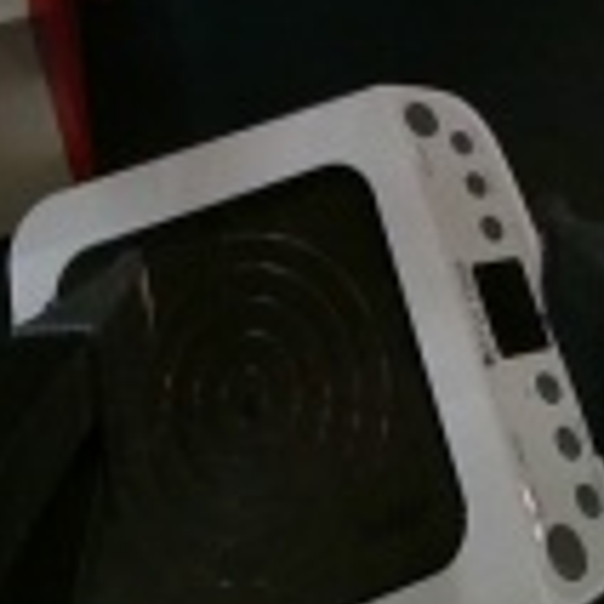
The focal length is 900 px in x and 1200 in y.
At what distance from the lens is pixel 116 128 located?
36.8 cm

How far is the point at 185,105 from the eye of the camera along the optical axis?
371 mm

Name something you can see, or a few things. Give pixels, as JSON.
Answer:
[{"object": "scale", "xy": [316, 458]}]

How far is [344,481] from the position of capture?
0.274 meters

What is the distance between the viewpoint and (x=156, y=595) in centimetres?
26.8

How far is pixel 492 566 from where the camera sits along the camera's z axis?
0.868 ft

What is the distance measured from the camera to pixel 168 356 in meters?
0.290

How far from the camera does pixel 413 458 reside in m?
0.275

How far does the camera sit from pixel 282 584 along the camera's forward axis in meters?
0.267
